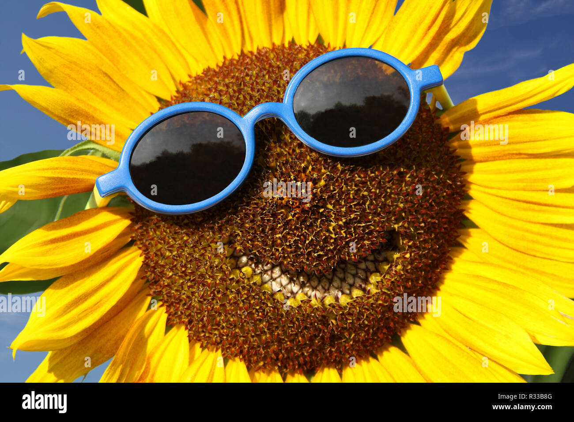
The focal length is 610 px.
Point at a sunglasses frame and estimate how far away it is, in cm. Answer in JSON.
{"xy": [258, 114], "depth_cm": 21.9}
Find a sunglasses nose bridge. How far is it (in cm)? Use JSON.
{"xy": [265, 112], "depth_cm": 21.9}
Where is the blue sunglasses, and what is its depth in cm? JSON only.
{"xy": [225, 137], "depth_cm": 22.1}
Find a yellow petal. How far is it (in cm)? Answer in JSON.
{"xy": [87, 79], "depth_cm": 24.4}
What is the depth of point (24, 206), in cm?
27.6
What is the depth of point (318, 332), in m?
0.239
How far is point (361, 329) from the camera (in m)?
0.244
